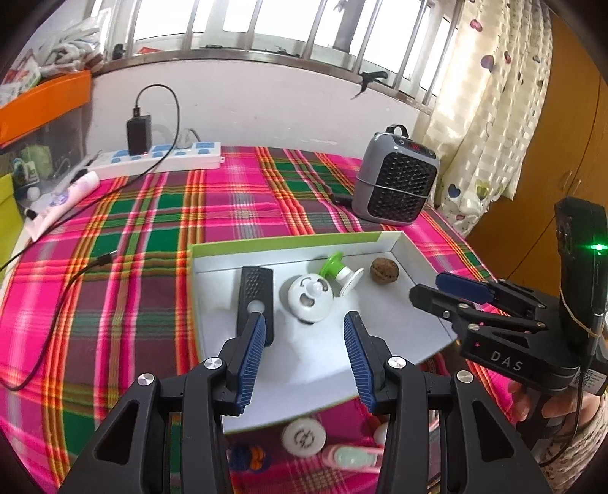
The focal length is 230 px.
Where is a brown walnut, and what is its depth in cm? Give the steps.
Pixel: (384, 270)
Opposite edges: (370, 275), (398, 266)
Span in the image = √((398 - 370)² + (275 - 266)²) = 29 px
Physical span ≈ 3.1 cm
Depth = focal length · physical span / span in the image = 230 · 3.1 / 29 = 24.6 cm
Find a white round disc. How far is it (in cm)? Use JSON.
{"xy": [304, 437], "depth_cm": 11.3}
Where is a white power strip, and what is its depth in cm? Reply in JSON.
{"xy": [196, 162], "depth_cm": 33.2}
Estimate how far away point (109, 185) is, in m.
0.266
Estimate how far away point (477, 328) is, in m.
0.097
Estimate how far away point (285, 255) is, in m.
0.227
